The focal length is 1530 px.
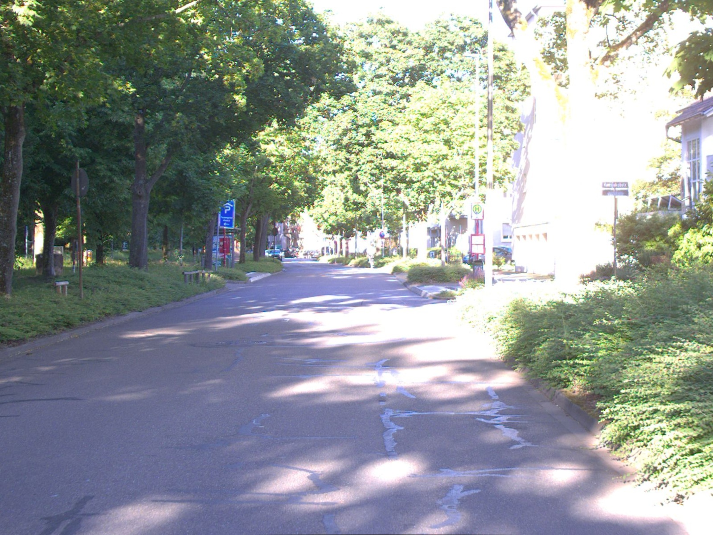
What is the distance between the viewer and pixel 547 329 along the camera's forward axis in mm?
18742

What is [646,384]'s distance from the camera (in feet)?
36.5

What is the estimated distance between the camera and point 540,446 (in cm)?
1200

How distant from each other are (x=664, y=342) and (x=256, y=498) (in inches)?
161

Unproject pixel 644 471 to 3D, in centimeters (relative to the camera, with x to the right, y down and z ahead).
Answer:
(201, 142, 1066)

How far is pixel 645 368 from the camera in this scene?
11.6m

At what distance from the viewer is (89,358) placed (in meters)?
21.9

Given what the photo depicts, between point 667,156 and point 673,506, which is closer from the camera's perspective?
point 673,506

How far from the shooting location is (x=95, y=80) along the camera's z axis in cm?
2934

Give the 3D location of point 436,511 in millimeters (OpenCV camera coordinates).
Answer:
(473, 1428, 8996)

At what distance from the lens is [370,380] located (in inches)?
694

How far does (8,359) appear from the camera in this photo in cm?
2140

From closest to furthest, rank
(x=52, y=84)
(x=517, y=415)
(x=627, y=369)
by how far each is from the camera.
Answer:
(x=627, y=369)
(x=517, y=415)
(x=52, y=84)

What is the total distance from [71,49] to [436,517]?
2078cm

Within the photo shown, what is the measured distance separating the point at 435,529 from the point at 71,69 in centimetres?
2326

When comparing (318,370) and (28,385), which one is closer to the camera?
(28,385)

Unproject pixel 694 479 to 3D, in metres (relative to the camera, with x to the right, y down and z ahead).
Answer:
(2.03, 1.26, 9.12)

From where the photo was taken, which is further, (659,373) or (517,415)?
(517,415)

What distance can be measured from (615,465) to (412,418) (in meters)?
2.99

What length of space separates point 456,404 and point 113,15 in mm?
15362

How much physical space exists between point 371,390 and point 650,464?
240 inches

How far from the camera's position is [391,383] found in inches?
683

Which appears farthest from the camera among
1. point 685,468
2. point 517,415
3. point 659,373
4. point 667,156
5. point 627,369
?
point 667,156
